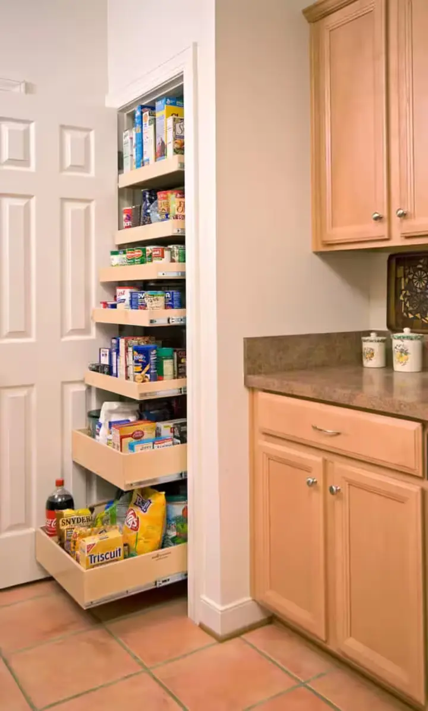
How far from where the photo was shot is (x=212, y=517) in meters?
2.22

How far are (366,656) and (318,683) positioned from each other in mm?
185

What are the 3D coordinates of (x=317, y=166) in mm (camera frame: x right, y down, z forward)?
(375, -688, 2359)

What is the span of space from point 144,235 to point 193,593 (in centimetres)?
133

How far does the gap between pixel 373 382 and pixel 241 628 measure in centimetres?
96

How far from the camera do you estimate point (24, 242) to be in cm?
256

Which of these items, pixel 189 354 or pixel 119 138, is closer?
pixel 189 354

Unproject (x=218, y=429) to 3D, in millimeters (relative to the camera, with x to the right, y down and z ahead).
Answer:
(15, 247, 2168)

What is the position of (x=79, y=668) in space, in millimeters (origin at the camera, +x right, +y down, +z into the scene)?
(-416, 973, 2014)

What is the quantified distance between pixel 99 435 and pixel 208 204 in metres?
0.98

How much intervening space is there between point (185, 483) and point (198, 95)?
1.46 meters

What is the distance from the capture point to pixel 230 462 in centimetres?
220

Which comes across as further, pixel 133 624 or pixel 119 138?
pixel 119 138

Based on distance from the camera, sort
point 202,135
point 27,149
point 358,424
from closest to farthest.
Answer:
point 358,424, point 202,135, point 27,149

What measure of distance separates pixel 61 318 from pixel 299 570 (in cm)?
136

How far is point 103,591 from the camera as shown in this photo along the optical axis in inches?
87.2

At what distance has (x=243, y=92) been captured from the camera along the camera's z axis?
7.10ft

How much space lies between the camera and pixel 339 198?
2285 millimetres

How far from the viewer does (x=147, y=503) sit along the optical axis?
2336 millimetres

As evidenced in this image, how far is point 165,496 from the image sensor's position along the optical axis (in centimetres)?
245

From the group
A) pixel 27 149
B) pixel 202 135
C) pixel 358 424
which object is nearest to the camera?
pixel 358 424

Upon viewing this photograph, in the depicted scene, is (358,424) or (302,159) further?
(302,159)

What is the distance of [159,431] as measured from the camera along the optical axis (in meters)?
2.37
